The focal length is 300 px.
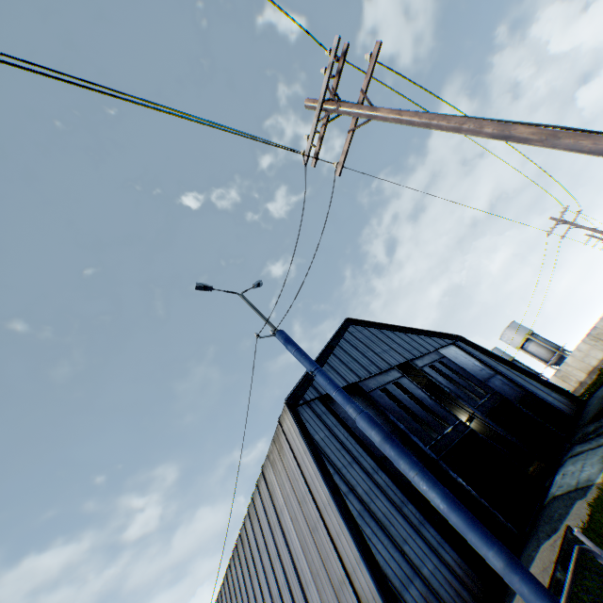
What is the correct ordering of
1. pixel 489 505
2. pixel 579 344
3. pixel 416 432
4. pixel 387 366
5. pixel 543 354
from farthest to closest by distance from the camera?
pixel 543 354 → pixel 579 344 → pixel 387 366 → pixel 416 432 → pixel 489 505

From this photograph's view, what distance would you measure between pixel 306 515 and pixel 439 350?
19.3 meters

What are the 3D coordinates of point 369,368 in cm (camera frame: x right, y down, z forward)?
(498, 492, 2200)

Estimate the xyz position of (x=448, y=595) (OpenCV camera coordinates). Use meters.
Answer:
(5.27, 10.51, 10.77)

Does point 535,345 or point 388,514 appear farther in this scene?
point 535,345

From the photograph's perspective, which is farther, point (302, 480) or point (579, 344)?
point (579, 344)

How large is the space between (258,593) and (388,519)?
40.8 feet

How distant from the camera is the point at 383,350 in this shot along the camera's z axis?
81.7 feet

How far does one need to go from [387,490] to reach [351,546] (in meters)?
3.25

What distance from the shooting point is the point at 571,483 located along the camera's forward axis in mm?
14594

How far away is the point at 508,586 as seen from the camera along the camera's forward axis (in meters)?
11.2

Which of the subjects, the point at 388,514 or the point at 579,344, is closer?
the point at 388,514

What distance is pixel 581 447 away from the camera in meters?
17.7

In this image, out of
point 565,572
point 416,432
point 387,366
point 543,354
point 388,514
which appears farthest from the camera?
point 543,354

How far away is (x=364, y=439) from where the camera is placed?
16.7 m

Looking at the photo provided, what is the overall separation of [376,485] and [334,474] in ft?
6.69

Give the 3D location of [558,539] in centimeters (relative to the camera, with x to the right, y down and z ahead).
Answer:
(877, 812, 1030)

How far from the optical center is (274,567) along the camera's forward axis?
662 inches

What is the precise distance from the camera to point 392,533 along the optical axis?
1212 centimetres

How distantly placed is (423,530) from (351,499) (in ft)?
10.3

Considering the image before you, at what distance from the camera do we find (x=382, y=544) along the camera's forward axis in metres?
11.7

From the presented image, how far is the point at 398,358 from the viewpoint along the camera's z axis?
24.5 metres

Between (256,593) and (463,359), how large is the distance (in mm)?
23491
